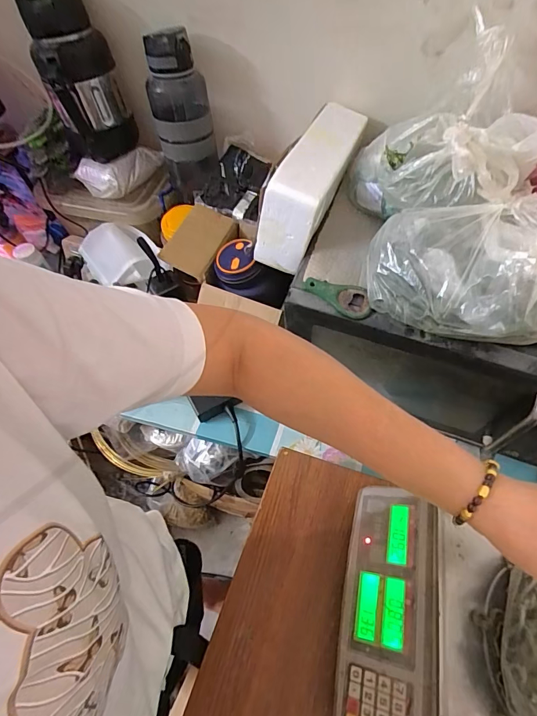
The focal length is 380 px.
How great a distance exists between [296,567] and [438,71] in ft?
2.51

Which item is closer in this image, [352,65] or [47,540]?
[47,540]

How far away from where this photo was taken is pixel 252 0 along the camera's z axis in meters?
0.57

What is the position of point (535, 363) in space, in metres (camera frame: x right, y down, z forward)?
(0.315, 0.007, 0.433)

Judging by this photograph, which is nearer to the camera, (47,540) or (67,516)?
(47,540)

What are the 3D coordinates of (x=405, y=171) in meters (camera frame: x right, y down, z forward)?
(0.161, -0.217, 0.448)

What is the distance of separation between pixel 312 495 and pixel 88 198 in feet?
2.30

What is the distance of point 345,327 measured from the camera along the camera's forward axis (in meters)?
0.50

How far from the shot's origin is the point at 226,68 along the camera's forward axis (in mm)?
695

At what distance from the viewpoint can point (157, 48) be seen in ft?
2.06

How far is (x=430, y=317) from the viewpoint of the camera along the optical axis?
43.3cm

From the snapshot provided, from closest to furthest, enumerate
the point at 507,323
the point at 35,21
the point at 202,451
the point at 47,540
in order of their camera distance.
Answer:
the point at 47,540 → the point at 507,323 → the point at 35,21 → the point at 202,451

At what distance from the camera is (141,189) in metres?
0.79

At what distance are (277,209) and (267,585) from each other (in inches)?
19.40

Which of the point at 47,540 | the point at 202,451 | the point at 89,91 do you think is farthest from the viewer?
the point at 202,451

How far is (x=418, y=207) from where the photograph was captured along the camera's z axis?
44.0 centimetres

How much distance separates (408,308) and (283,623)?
42.3cm

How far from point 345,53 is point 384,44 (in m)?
0.07

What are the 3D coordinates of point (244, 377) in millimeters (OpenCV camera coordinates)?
(-18, 16, 311)

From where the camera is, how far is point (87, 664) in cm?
21.9

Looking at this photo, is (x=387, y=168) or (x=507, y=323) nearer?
(x=507, y=323)

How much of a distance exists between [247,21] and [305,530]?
76.0 centimetres

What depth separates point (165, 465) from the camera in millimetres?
920
